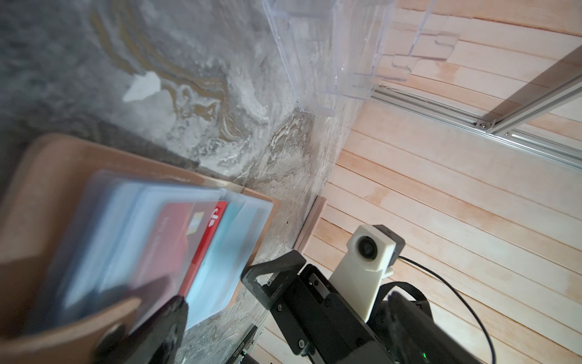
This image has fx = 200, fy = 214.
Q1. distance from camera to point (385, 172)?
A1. approx. 0.693 m

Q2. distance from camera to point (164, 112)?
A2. approx. 0.074 m

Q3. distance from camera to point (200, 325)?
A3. approx. 0.189 m

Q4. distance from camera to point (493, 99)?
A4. approx. 0.537 m

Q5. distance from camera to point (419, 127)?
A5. approx. 0.673 m

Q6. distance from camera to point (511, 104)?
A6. approx. 0.525 m

